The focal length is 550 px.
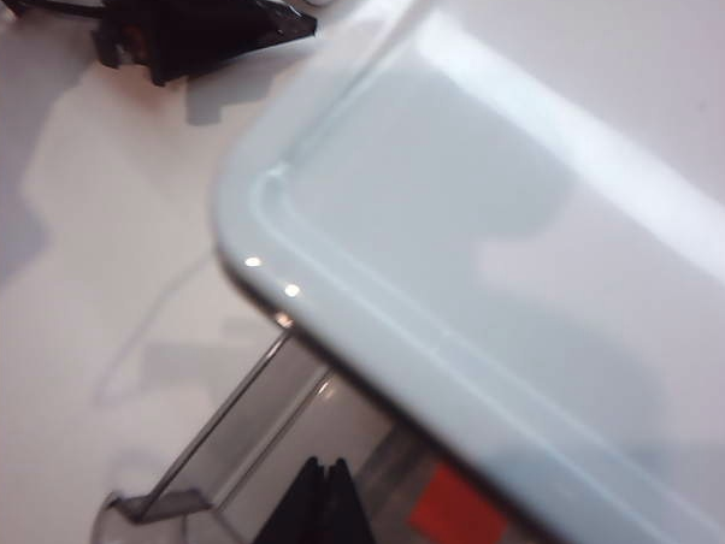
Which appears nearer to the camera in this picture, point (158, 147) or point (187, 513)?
point (187, 513)

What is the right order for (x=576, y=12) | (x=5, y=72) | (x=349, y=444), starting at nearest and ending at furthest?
1. (x=349, y=444)
2. (x=576, y=12)
3. (x=5, y=72)

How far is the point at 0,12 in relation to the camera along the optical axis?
1.243 ft

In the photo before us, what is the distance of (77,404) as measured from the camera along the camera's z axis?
0.907 ft

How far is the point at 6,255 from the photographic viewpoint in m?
0.31

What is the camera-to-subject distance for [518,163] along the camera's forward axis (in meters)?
0.27

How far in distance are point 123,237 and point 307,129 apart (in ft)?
0.38

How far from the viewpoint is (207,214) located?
0.966ft

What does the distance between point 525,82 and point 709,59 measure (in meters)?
0.09

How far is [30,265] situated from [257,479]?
0.583 feet

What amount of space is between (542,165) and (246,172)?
154 mm

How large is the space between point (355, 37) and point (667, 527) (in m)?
0.28

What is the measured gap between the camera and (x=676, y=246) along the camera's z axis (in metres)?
0.24

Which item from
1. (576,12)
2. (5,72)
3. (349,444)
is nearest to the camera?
(349,444)

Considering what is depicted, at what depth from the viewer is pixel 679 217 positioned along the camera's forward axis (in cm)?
24.5

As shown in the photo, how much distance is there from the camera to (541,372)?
23.8 centimetres

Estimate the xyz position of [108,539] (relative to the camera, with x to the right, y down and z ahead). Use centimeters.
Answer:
(-11.0, 11.7, 24.3)

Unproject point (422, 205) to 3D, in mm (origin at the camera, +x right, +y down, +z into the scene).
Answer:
(30, -33, 271)

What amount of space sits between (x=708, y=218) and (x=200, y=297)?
243mm

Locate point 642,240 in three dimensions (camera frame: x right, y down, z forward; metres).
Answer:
(0.127, -0.014, 0.246)

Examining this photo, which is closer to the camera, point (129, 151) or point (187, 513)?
point (187, 513)

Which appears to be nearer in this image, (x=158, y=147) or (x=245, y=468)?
(x=245, y=468)

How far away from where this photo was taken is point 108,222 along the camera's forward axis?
1.006ft
